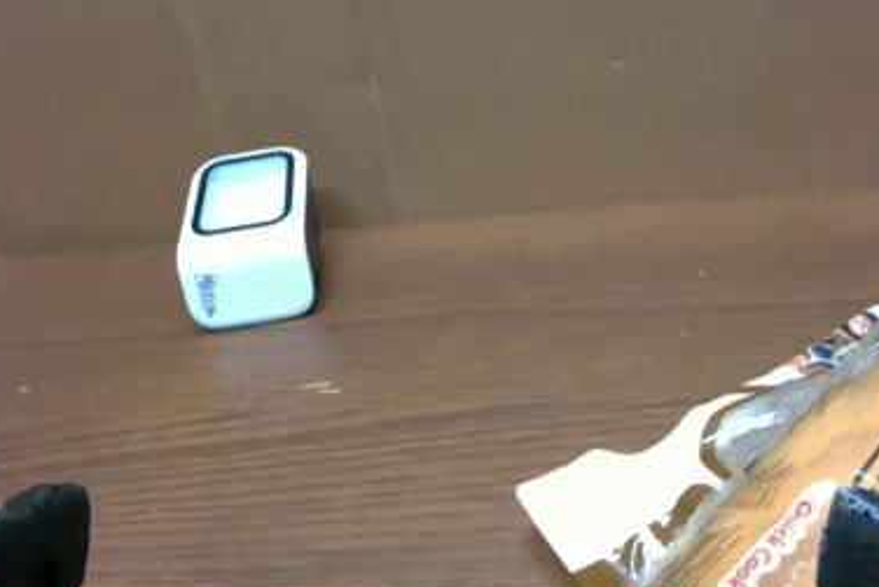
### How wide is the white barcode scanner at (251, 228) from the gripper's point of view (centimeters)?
9.5 cm

